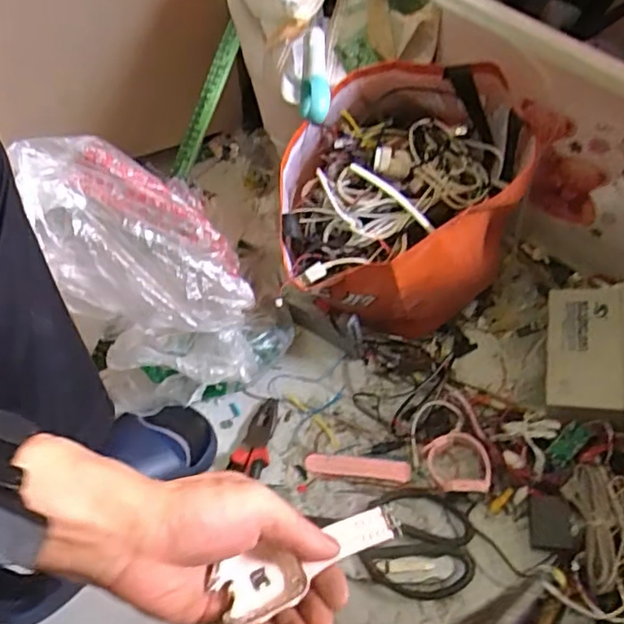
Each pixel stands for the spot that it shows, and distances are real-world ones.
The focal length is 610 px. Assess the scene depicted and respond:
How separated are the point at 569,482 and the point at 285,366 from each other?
1.139 feet

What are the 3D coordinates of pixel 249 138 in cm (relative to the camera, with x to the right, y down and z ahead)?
(-9.2, -25.6, 90.2)

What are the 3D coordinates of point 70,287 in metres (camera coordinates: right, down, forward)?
(-0.228, -0.023, 0.578)

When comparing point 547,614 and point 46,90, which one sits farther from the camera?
point 46,90

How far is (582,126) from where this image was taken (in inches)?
25.26

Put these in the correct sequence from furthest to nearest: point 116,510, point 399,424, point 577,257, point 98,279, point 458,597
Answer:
point 577,257
point 399,424
point 458,597
point 98,279
point 116,510

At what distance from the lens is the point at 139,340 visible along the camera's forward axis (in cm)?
62.8

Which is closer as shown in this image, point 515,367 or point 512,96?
point 512,96

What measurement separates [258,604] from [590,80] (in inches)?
21.89

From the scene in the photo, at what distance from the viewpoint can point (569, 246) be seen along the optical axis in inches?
31.23

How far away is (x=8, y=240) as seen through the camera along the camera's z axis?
416 mm

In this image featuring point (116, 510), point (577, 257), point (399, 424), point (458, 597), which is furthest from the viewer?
point (577, 257)

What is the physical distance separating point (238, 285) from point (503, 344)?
14.99 inches

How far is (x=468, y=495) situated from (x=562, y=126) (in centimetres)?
41.0

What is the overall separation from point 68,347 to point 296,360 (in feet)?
1.00

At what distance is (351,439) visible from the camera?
713 millimetres

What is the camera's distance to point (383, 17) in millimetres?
688

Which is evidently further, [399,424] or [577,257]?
[577,257]

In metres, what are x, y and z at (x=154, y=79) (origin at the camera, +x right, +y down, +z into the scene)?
(-0.211, -0.311, 0.817)

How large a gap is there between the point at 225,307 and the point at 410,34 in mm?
369

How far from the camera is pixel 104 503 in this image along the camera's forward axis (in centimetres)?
31.3

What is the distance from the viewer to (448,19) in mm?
665

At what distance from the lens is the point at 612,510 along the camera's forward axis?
0.65 meters
